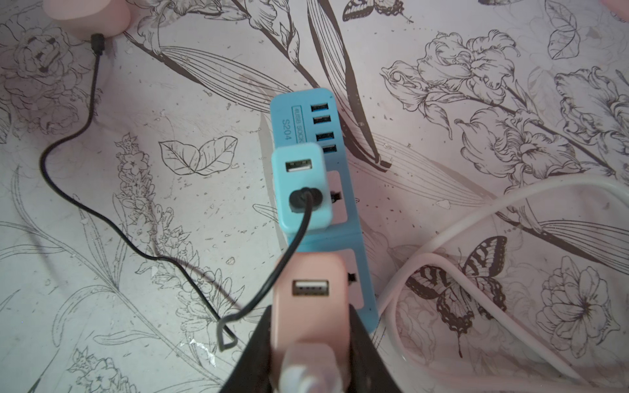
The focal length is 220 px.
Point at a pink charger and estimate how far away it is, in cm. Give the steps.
Pixel: (310, 289)
Endpoints: (270, 322), (349, 321)
Apparent size = sqrt((349 - 270)^2 + (322 - 321)^2) = 79 px
Physical size ≈ 2.5 cm
Depth = focal length * physical size / apparent size = 220 * 2.5 / 79 = 7.0 cm
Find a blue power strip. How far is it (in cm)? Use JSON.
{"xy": [299, 105], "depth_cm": 16.1}
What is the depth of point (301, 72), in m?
0.202
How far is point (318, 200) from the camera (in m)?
0.098
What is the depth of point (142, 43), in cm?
20.8
